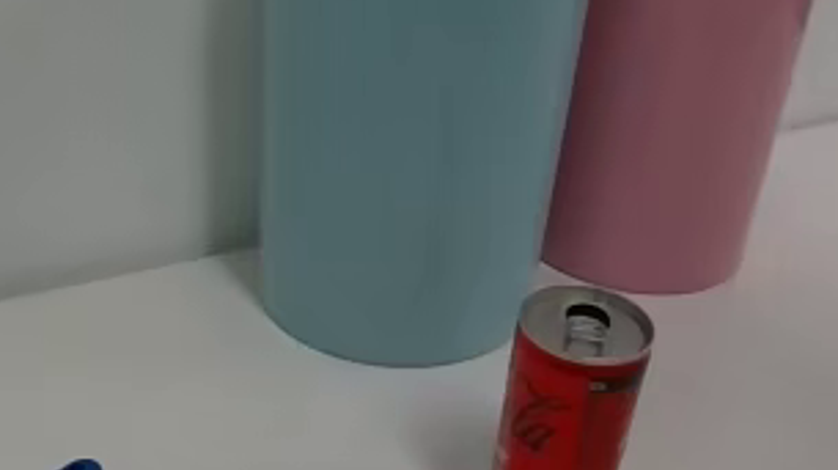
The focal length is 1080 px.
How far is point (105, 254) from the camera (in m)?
0.58
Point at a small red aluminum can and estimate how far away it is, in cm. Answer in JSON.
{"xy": [575, 377], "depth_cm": 38.7}
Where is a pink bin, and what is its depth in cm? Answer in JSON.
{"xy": [699, 12], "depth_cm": 55.9}
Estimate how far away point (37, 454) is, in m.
0.45
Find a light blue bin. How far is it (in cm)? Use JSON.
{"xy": [419, 67], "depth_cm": 47.1}
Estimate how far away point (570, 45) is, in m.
0.51
